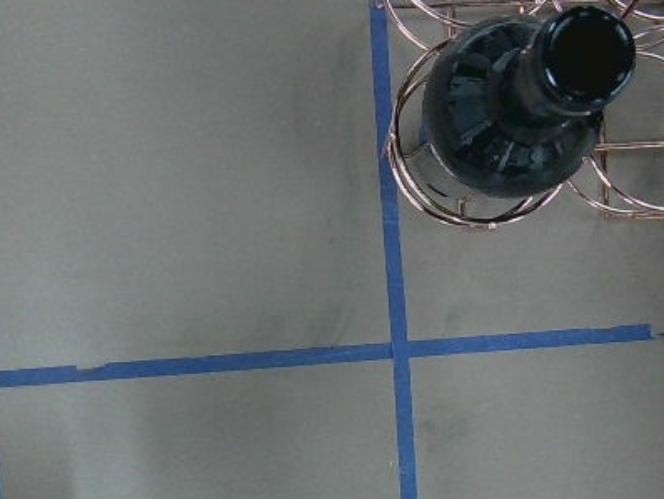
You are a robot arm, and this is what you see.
distance camera the spot at (x=431, y=94)
0.299 meters from the camera.
distance camera the spot at (x=531, y=147)
0.281 meters from the camera.
distance camera the spot at (x=361, y=479)
0.463 meters from the camera.
